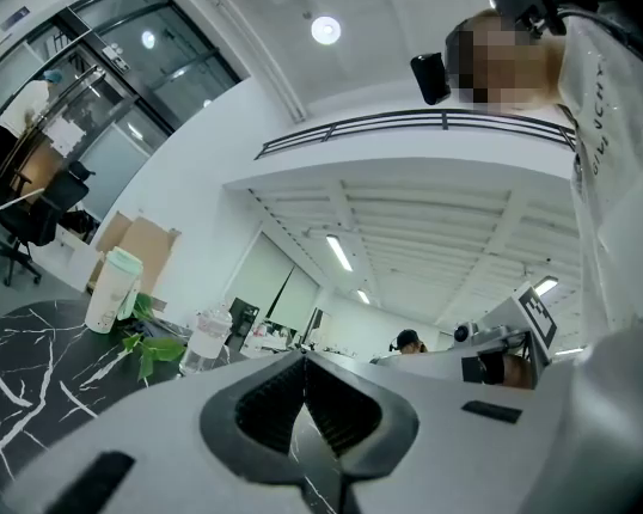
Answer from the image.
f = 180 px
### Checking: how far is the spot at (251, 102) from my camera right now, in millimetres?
About 2896 mm

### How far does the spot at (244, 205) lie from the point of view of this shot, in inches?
About 131.2 in

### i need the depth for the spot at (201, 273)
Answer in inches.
About 110.2 in

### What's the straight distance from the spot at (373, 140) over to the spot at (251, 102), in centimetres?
About 304.7 cm

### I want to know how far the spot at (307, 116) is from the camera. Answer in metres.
About 3.701 m

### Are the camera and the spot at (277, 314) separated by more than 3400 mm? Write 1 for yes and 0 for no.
1

